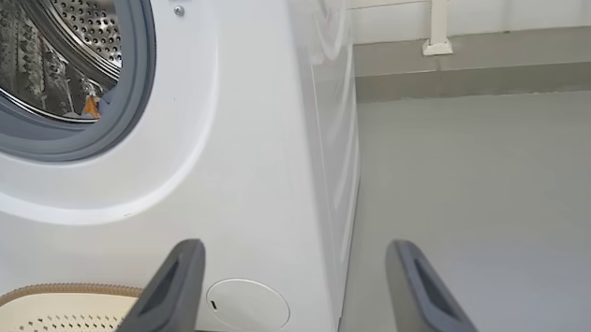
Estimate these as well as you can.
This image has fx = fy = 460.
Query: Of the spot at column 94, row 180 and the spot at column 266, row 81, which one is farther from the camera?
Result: the spot at column 94, row 180
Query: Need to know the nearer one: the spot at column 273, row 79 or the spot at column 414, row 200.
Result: the spot at column 273, row 79
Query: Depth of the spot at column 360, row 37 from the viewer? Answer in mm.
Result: approx. 1066 mm
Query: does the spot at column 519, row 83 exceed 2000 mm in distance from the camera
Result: no
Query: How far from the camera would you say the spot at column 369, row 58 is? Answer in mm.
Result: approx. 1047 mm
